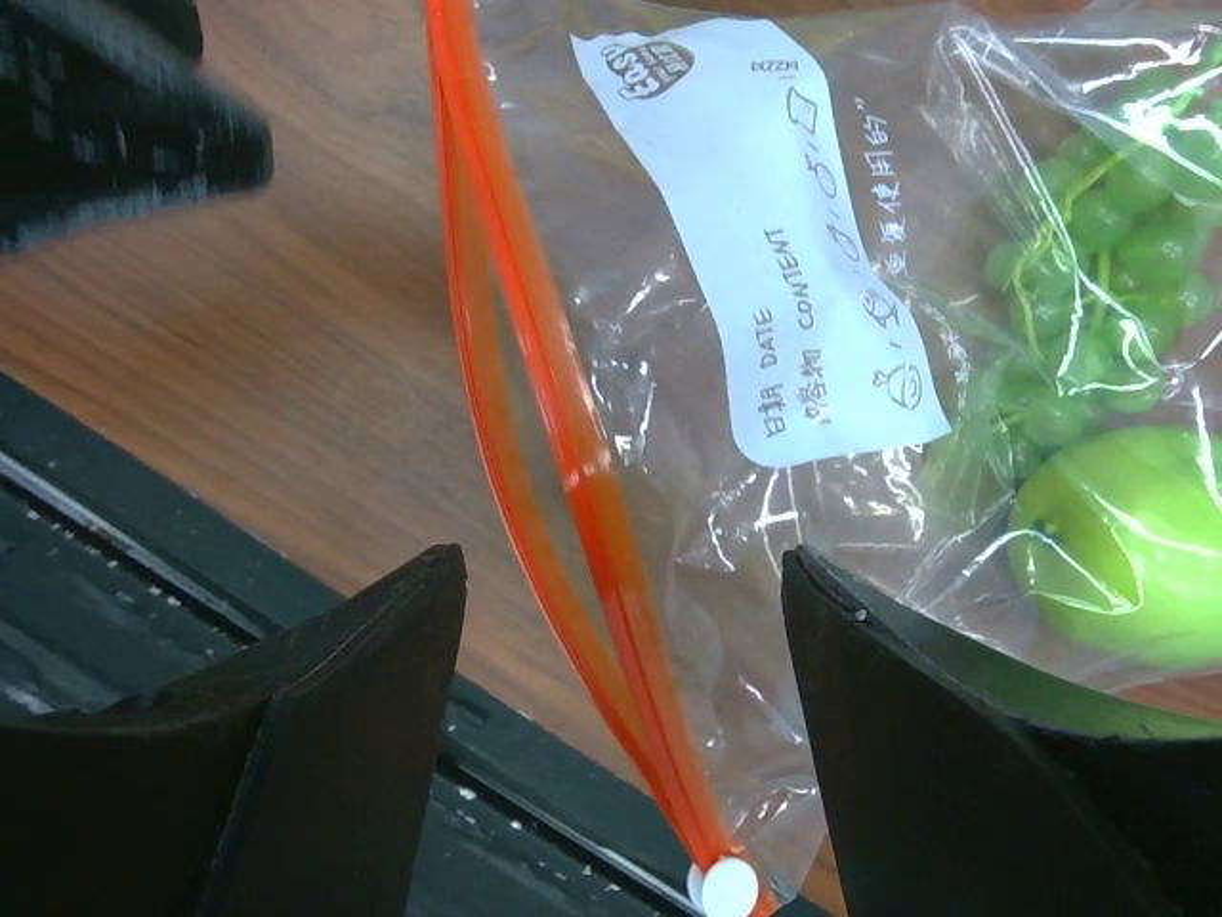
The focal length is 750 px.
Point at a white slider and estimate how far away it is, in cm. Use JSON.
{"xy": [724, 885], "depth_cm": 18.3}
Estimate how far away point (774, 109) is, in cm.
17.2
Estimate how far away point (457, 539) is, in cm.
28.3
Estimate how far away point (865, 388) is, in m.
0.167
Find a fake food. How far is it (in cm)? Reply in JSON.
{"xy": [1116, 554], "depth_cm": 21.6}
